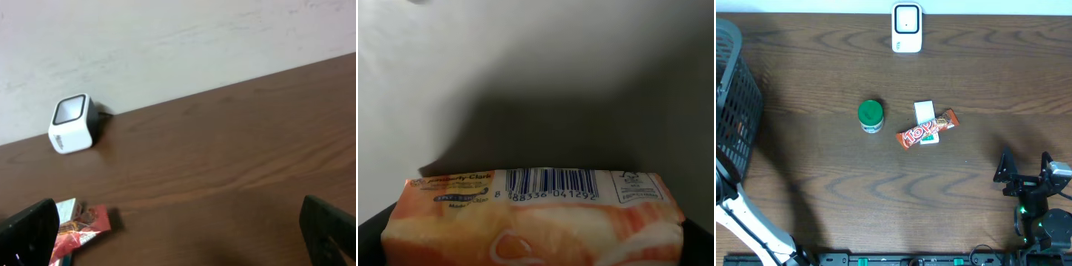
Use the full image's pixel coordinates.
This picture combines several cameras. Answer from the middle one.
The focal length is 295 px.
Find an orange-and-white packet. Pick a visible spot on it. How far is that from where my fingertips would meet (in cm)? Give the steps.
Where the fingertips would meet: pixel (523, 208), depth ~ 9.5 cm
Orange-and-white packet: pixel (543, 218), depth ~ 6.8 cm
Forward = object depth - fingertip depth = 6.8 - 9.5 = -2.7 cm
Right of the fingertips ~ 0.5 cm
Down from the fingertips ~ -0.7 cm
Distance = sqrt(forward**2 + right**2 + down**2) = sqrt((-2.7)**2 + 0.5**2 + (-0.7)**2) = 2.8 cm
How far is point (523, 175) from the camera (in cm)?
8.2
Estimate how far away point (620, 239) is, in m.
0.07
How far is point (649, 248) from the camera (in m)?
0.07
